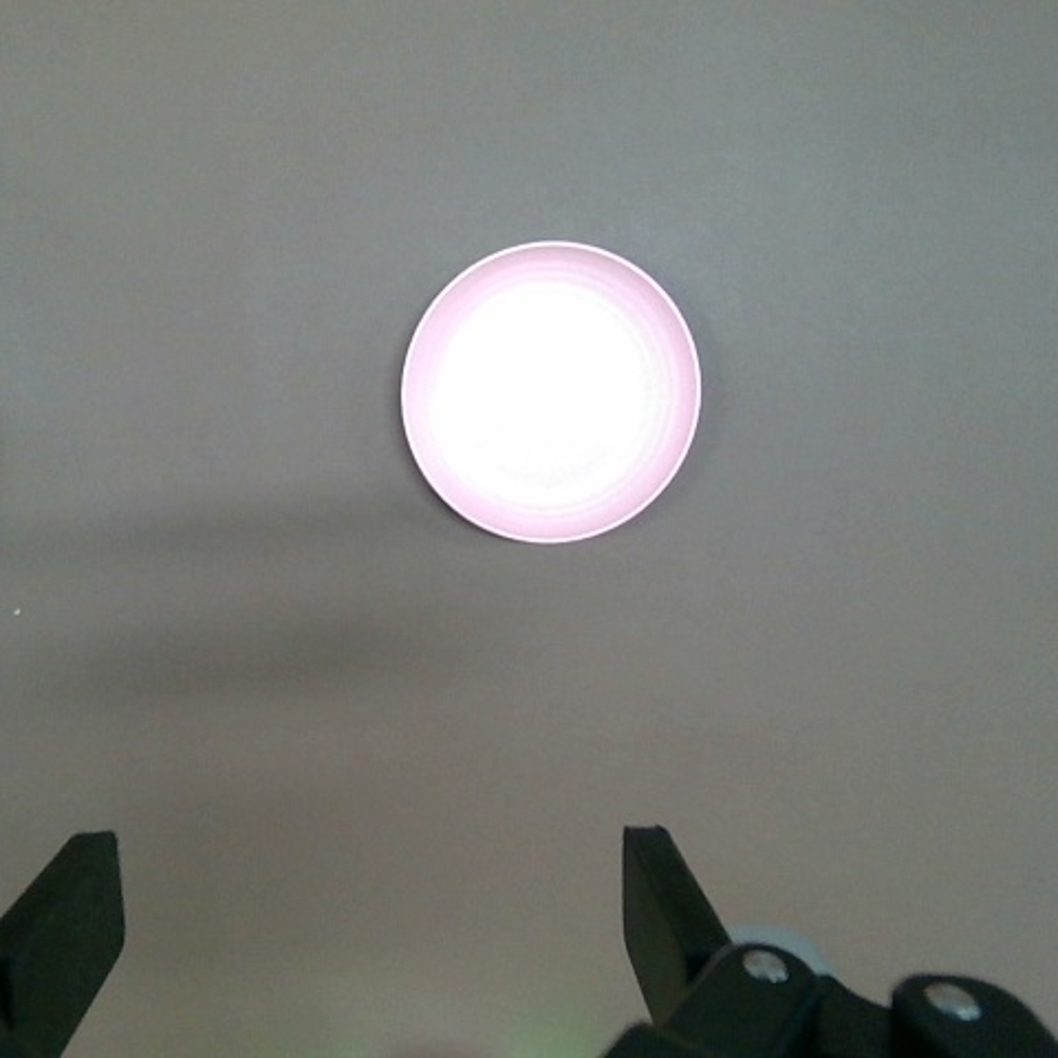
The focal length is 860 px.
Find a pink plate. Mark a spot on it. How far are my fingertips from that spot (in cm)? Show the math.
Where the fingertips would meet: pixel (372, 843), depth ~ 16.4 cm
Pink plate: pixel (552, 384), depth ~ 57.5 cm
Forward = object depth - fingertip depth = 57.5 - 16.4 = 41.1 cm
Right of the fingertips ~ 9.4 cm
Down from the fingertips ~ -15.9 cm
Total distance = sqrt(forward**2 + right**2 + down**2) = sqrt(41.1**2 + 9.4**2 + (-15.9)**2) = 45.1 cm
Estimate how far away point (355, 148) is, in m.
0.561
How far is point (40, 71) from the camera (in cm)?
55.9
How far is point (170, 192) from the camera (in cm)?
57.0
